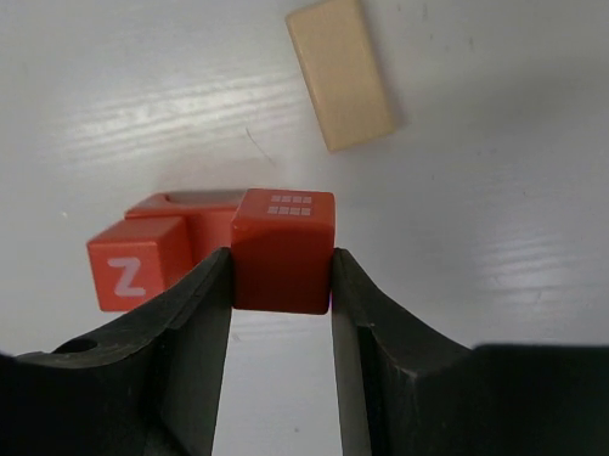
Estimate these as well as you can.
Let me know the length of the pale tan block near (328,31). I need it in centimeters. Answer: Around 6 cm, longest side.
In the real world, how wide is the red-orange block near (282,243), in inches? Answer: The red-orange block near (282,243): about 1 in.
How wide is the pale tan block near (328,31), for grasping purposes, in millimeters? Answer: Approximately 29 mm.
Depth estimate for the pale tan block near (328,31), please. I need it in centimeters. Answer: I'd estimate 19 cm.
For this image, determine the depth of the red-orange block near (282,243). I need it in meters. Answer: The red-orange block near (282,243) sits about 0.14 m away.
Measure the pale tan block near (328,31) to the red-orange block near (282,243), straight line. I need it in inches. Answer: Looks like 4 in.
